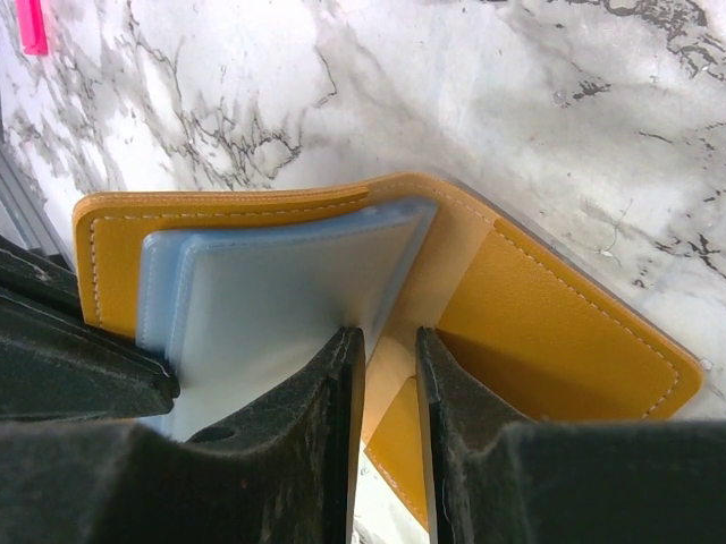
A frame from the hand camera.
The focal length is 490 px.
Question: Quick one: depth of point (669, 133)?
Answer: 9.4 centimetres.

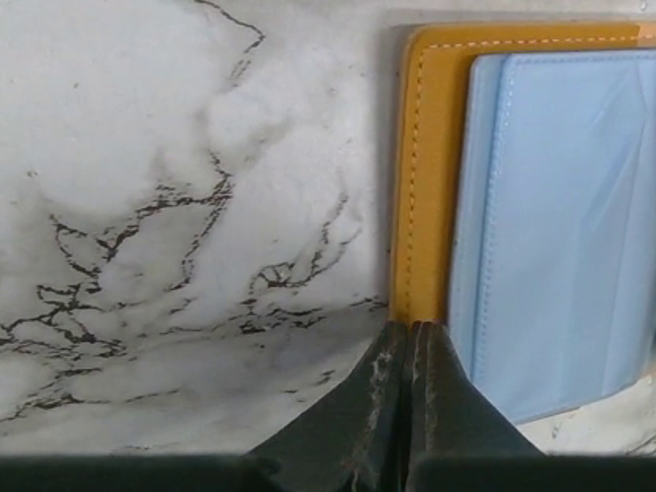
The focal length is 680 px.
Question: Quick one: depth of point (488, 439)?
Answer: 8.1 centimetres.

